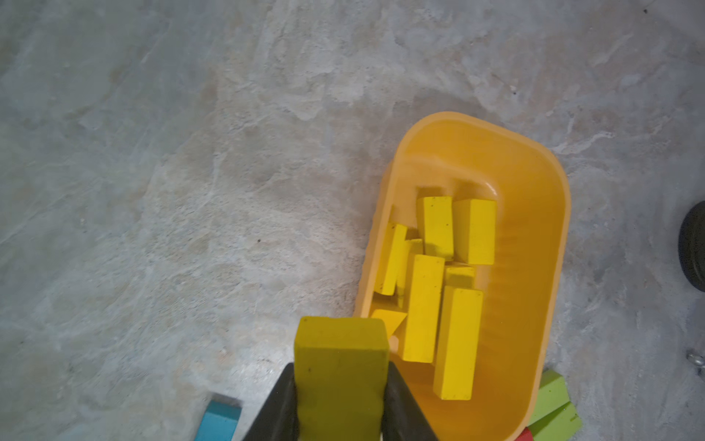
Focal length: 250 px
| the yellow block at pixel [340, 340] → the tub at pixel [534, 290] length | 8.7 in. |
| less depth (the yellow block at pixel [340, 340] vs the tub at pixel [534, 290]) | The yellow block. |
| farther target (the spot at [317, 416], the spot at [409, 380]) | The spot at [409, 380]. |
